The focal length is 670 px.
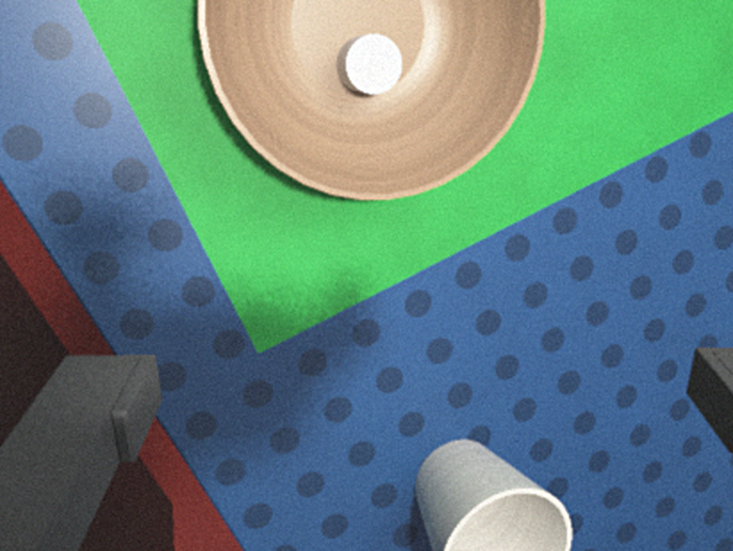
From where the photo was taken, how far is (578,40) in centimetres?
41.9

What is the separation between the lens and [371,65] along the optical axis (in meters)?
0.359

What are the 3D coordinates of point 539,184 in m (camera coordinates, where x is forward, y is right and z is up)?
(0.442, 0.114, 0.060)

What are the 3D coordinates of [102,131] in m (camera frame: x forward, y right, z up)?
(0.356, -0.141, 0.077)

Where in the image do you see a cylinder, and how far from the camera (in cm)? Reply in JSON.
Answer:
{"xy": [370, 63], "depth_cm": 35.9}

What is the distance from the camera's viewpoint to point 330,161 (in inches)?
14.43

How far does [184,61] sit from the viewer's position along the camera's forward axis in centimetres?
35.7

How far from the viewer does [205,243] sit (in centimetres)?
39.0

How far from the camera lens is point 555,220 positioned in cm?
45.4

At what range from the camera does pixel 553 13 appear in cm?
40.9

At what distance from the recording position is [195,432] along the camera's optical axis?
0.424 m

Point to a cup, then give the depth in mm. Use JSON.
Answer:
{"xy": [496, 535], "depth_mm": 478}
